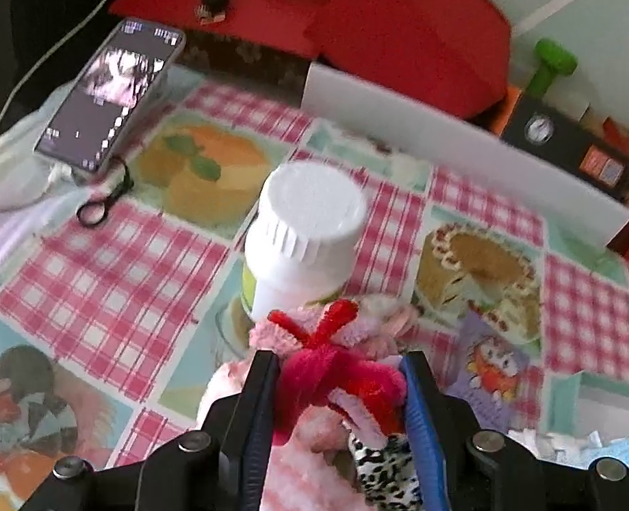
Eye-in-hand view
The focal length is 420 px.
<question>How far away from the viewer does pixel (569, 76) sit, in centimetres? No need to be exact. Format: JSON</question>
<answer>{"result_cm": 56}</answer>
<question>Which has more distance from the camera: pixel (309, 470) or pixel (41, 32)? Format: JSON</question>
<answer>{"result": "pixel (41, 32)"}</answer>
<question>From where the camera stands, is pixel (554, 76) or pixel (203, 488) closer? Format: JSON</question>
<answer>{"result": "pixel (203, 488)"}</answer>
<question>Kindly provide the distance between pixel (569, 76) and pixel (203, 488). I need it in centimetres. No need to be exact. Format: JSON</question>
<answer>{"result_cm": 75}</answer>
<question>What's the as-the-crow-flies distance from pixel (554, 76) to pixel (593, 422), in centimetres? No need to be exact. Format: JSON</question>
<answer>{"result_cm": 54}</answer>
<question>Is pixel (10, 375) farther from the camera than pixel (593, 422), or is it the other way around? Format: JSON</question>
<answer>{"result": "pixel (593, 422)"}</answer>
